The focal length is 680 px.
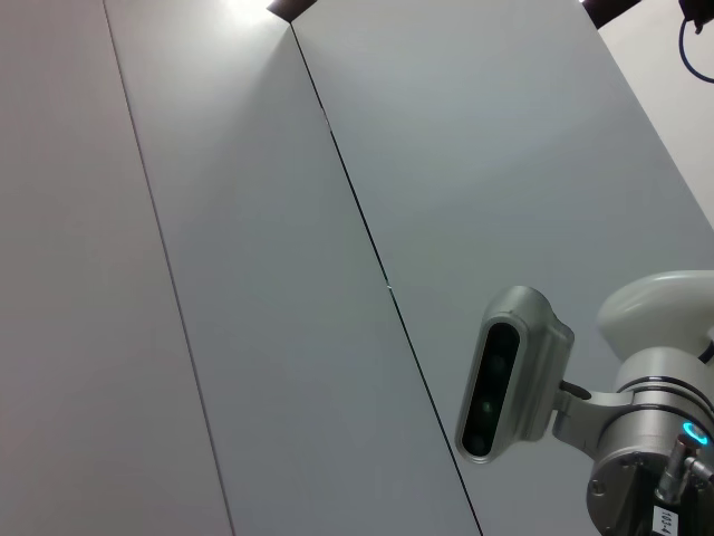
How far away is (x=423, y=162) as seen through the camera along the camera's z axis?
98.6 cm

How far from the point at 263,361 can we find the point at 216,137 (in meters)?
0.293

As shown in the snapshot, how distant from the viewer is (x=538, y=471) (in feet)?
2.800

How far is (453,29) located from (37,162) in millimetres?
622

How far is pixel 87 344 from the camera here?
0.554 metres

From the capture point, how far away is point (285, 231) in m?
0.855

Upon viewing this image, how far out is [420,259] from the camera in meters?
0.973

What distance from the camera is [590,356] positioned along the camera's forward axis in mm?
834

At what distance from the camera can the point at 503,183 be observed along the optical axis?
915 millimetres

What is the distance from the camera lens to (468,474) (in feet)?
2.960

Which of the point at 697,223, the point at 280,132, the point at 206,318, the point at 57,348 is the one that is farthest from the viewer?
the point at 280,132

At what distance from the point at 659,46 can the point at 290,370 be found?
3.915 ft

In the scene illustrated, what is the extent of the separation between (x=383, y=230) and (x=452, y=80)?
23.5 centimetres

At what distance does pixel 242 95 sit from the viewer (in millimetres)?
927

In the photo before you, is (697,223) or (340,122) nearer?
(697,223)

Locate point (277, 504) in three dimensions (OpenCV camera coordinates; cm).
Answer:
(-6.8, 21.8, 63.9)

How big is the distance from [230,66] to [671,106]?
3.242ft

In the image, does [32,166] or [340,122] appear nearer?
[32,166]

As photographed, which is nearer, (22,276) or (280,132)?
(22,276)

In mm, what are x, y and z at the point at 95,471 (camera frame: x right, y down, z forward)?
(-189, 149, 509)

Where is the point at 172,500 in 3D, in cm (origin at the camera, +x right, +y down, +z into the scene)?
(-14.2, 18.5, 55.0)

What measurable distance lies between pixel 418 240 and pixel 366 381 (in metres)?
0.236

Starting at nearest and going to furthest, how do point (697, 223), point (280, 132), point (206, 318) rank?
point (206, 318)
point (697, 223)
point (280, 132)
